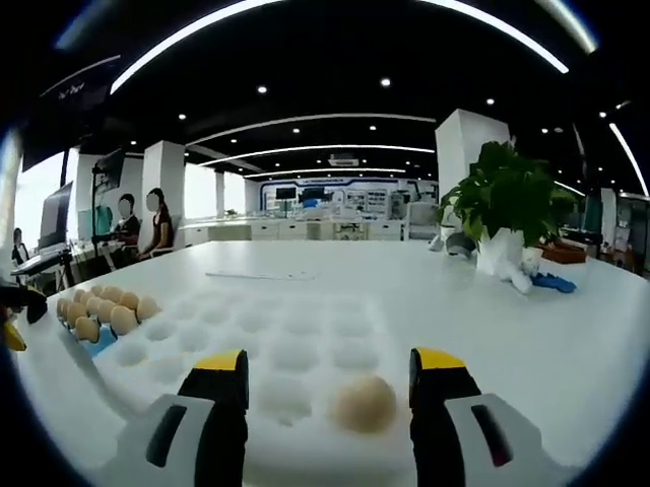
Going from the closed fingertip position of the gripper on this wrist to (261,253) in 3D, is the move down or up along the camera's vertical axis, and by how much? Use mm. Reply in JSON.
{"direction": "up", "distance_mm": 50}

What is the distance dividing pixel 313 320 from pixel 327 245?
71.9 cm

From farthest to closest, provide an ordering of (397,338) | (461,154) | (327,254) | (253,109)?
1. (253,109)
2. (461,154)
3. (327,254)
4. (397,338)

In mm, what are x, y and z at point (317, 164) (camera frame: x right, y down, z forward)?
(-334, -2564, 5959)

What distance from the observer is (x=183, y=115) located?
2.38 m

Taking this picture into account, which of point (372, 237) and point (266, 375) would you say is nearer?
point (266, 375)

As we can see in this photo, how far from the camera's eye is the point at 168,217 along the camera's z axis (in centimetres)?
186.1

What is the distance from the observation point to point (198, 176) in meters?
4.95

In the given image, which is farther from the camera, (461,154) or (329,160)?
(329,160)

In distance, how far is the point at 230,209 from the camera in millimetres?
5563

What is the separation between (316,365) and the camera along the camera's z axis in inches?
6.39

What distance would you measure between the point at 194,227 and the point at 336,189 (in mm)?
4269

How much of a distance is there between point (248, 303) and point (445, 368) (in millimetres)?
263

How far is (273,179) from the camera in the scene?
607.1cm

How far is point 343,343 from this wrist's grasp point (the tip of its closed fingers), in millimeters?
75

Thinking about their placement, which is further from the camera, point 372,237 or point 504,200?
point 372,237

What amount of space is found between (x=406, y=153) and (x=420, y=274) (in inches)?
227.88

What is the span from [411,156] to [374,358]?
624.6 centimetres

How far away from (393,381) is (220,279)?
1.534 feet

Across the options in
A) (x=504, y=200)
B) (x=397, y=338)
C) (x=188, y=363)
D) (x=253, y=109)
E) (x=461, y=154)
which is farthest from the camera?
(x=253, y=109)

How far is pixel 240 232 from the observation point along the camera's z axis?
3.25 metres

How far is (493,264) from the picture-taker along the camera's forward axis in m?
0.44

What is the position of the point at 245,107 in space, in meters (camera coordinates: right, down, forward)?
(-1.478, -2.570, 2.958)

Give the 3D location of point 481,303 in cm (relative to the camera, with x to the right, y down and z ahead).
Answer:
(28.2, 9.6, 31.4)

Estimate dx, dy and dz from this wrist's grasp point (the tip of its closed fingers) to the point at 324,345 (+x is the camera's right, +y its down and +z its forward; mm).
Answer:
(-15, 35, 65)

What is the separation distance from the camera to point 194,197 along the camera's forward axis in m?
4.92

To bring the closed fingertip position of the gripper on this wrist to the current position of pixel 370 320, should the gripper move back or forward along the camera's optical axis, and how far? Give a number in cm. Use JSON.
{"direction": "forward", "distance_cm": 11.2}
